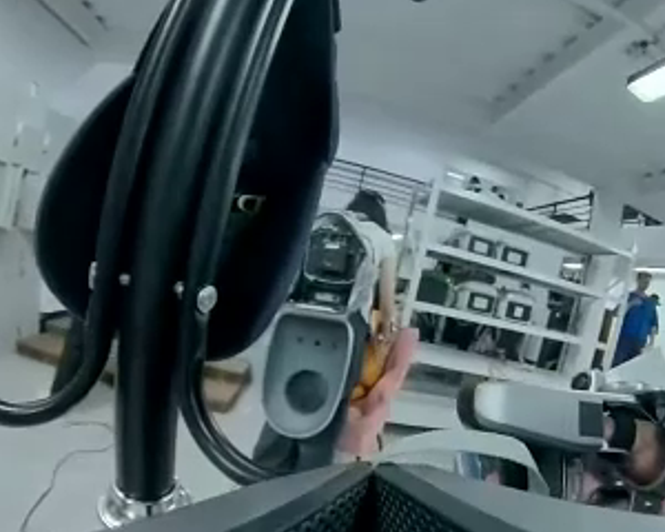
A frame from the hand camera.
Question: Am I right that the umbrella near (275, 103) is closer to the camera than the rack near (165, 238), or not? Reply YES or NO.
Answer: NO

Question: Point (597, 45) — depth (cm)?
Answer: 141.3

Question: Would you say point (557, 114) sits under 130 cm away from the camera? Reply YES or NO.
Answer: NO

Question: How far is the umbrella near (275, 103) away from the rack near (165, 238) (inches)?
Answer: 4.1

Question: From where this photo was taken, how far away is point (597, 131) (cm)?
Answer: 238.9

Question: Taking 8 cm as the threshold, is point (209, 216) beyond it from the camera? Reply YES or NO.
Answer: YES

